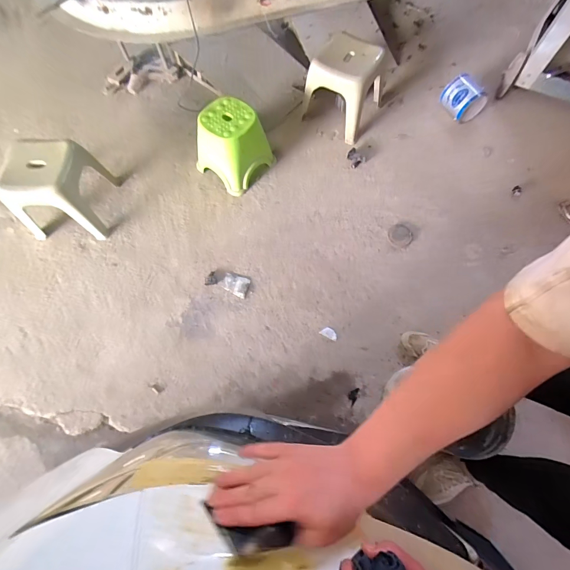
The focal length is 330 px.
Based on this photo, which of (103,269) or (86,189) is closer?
(103,269)

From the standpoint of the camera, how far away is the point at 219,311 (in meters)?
1.37

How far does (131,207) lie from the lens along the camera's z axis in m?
1.54

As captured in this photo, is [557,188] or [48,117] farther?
[48,117]

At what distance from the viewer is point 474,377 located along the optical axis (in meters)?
0.34

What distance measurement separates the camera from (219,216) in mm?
1523

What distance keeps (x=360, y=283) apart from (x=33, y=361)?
4.470 ft

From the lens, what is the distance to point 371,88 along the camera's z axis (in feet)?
5.37

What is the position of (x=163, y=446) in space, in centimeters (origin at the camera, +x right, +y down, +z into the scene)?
(-18.8, 25.0, 50.6)

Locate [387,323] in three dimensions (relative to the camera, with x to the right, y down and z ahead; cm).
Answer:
(41.5, 15.4, 133.1)

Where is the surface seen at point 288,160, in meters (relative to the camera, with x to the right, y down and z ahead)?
(0.016, -0.633, 1.665)

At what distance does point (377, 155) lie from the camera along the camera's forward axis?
164.0 centimetres

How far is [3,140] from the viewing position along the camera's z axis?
1.74 metres

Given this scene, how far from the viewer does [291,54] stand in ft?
6.08

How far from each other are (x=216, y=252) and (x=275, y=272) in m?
0.28

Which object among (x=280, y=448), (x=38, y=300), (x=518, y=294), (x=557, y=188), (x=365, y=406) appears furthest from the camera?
(x=557, y=188)

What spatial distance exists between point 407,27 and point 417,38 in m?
0.08

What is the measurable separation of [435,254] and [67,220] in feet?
5.55

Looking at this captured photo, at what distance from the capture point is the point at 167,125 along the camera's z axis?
179.0cm

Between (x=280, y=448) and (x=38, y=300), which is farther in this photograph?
(x=38, y=300)

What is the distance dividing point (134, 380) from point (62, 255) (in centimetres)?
67.4

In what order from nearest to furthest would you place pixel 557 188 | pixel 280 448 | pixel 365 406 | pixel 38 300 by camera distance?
pixel 280 448 < pixel 365 406 < pixel 38 300 < pixel 557 188

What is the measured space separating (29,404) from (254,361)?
2.857ft
